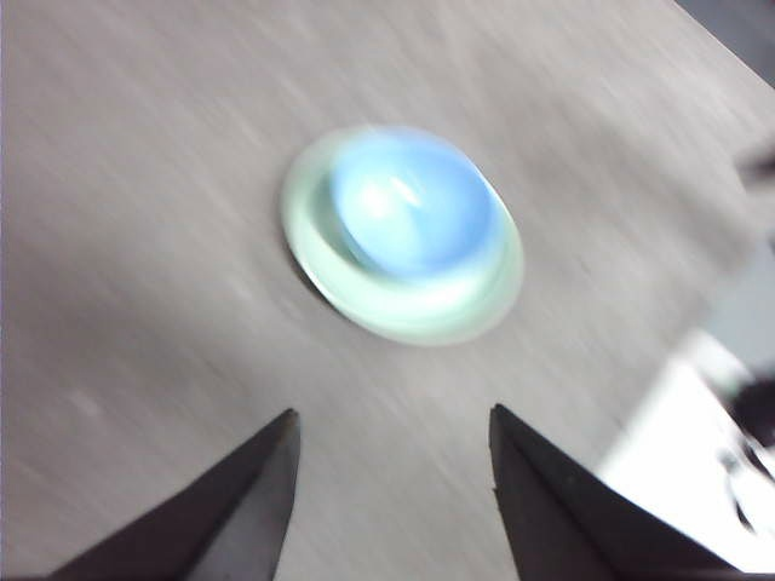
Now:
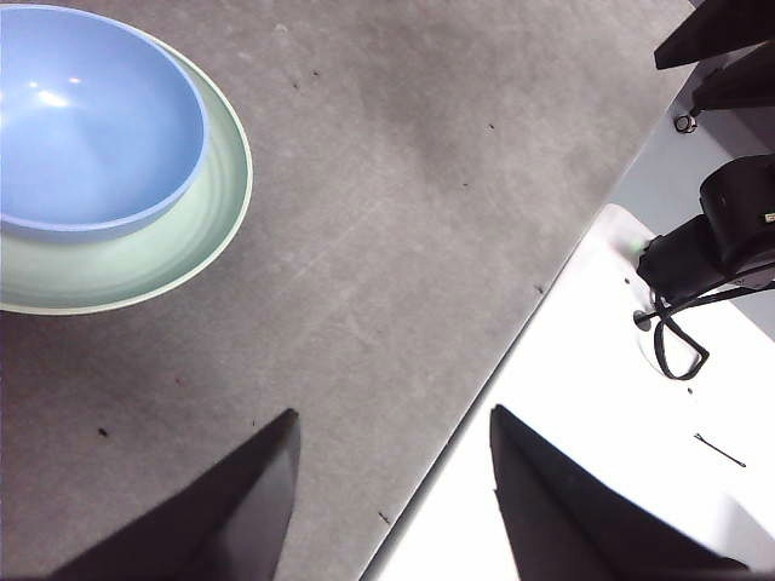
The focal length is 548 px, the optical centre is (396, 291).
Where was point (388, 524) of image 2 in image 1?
out of view
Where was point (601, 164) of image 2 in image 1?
[689, 291]
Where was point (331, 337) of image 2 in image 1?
[418, 476]
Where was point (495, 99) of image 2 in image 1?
[582, 231]
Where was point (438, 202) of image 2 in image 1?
[523, 339]
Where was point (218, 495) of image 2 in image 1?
on the gripper
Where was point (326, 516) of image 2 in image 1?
out of view
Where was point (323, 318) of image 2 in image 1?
[413, 458]
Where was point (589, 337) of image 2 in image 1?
[670, 479]
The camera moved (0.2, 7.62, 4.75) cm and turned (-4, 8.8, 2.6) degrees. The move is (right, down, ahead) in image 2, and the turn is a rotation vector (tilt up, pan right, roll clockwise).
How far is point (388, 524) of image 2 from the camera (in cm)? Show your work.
Match in image 1: out of view, so can't triangulate
Depth ~ 32.1 cm
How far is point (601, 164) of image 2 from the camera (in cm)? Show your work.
Match in image 1: (689, 291)
Lens distortion: small
Without the rotation = (689, 291) rotated by (4, -8.8, -2.6) degrees = (588, 243)
Disparity in y = 243 - 164 = 79 px
Pixels from centre = 243 - 291 = -48 px
Depth = (focal length * move down - pixels from centre * move ahead) / disparity = (548 * 7.62 - (-48) * 4.75) / 79 = (4175.76 - (-228)) / 79 = 4403.76 / 79 = 55.7 cm
